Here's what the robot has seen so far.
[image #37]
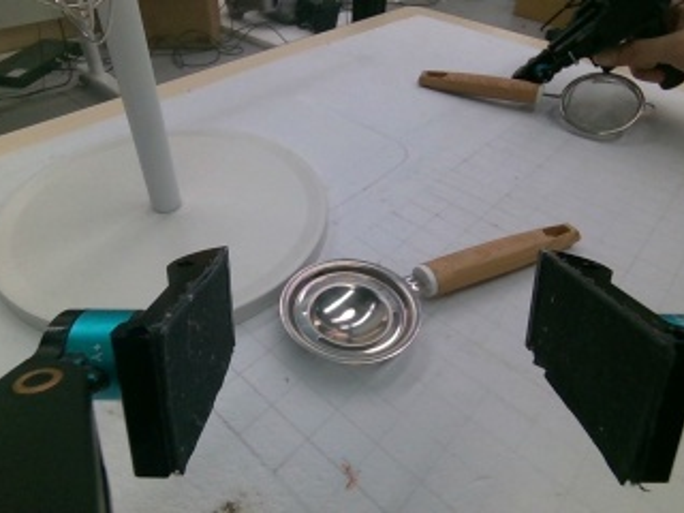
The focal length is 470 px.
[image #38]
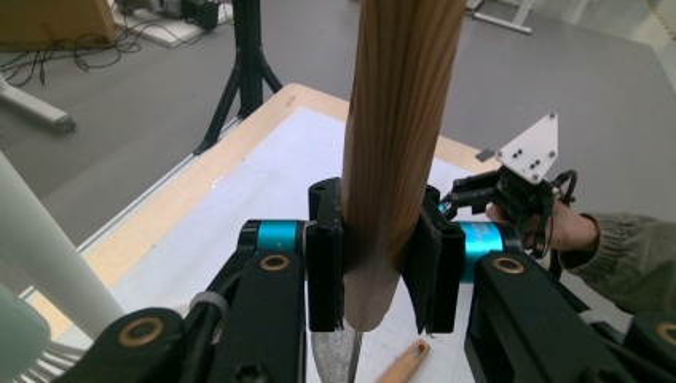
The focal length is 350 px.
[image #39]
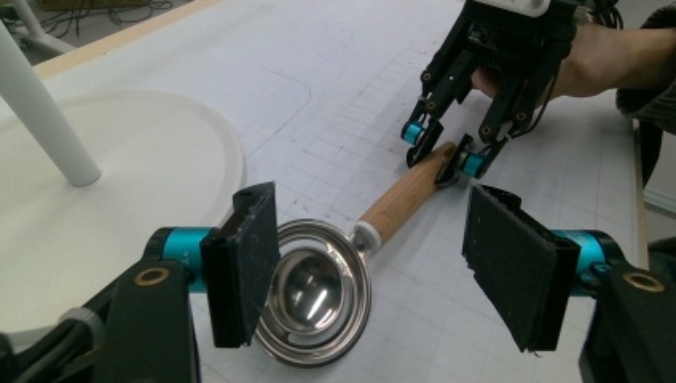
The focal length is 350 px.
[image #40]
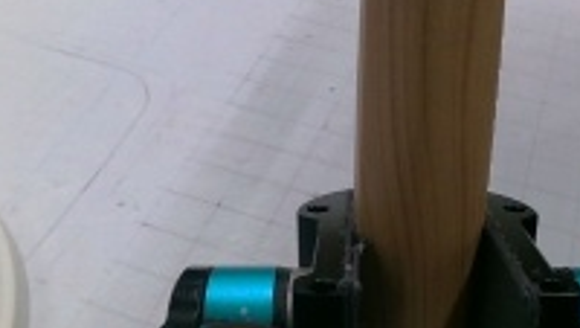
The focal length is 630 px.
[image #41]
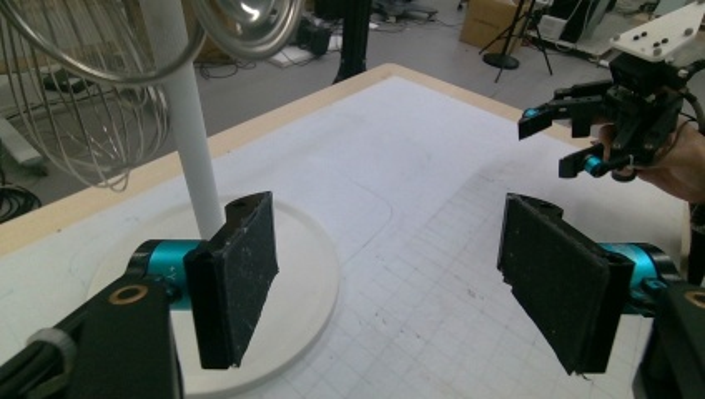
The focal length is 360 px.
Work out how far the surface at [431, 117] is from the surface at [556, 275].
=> About 546 mm, straight-line.
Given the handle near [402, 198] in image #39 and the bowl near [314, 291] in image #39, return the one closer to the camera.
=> It looks like the bowl is nearer.
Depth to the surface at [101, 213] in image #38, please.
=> 1197 mm, roughly.
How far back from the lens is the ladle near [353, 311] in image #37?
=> 244 mm or so.
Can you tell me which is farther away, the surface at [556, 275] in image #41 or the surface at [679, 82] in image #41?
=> The surface at [679, 82] in image #41 is further.
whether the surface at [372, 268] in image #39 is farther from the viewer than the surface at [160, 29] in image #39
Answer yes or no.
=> no
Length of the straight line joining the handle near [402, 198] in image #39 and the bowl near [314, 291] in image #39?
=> roughly 81 mm
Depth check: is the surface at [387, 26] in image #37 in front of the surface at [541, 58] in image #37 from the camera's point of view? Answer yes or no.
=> no
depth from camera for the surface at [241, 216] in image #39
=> The camera is 83 mm from the surface at [241, 216] in image #39.
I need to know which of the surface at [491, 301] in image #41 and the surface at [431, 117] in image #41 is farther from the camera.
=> I think the surface at [431, 117] in image #41.
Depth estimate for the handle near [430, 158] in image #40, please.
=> About 83 mm.
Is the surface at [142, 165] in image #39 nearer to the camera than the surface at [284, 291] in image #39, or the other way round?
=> It's the surface at [284, 291] in image #39.
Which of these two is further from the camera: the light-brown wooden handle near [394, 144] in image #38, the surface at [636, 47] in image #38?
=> The surface at [636, 47] in image #38 sits farther back.
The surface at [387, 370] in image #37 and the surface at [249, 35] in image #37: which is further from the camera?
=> Looks like the surface at [249, 35] in image #37.
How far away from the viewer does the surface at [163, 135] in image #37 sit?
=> 267 mm or so.
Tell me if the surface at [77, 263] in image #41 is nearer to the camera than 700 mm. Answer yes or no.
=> yes
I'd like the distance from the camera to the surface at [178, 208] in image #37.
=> Roughly 300 mm from the viewpoint.
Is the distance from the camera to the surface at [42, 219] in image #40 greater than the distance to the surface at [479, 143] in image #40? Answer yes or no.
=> yes
